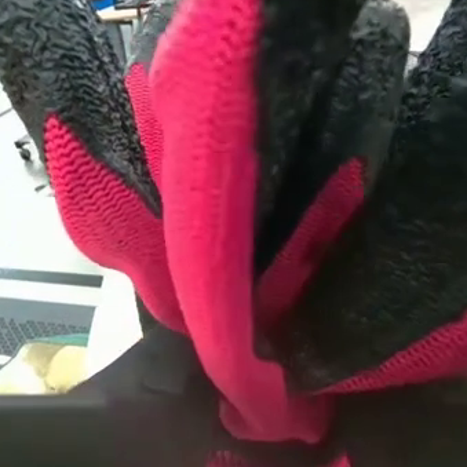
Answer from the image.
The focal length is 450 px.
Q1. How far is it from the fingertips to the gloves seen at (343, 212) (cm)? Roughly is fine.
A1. 5 cm.

